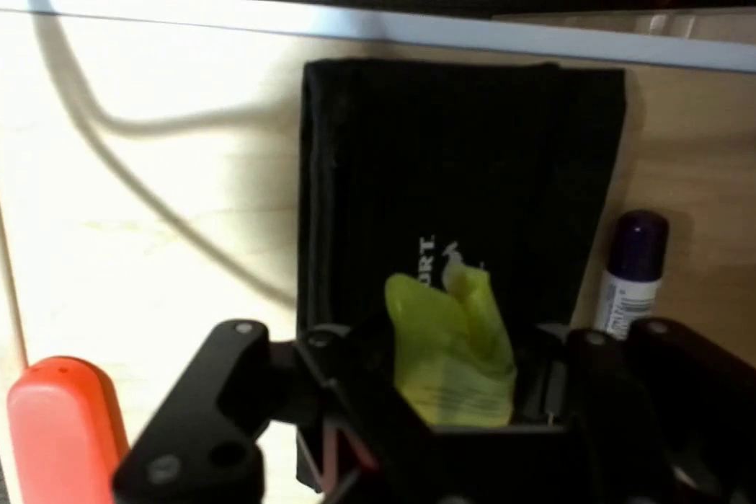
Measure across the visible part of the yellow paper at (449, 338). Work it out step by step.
Physical span ≈ 3.0 cm
Edges: (395, 344), (507, 332)
Span in the image = √((507 - 395)² + (344 - 332)²) = 113 px
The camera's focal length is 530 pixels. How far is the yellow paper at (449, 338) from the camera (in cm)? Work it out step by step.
Depth = focal length × physical span / span in the image = 530 × 3.0 / 113 = 14.1 cm
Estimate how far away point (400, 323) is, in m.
0.14
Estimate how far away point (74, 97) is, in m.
0.18
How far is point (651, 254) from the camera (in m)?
0.18
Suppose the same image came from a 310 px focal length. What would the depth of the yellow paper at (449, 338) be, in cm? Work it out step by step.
Depth = focal length × physical span / span in the image = 310 × 3.0 / 113 = 8.2 cm
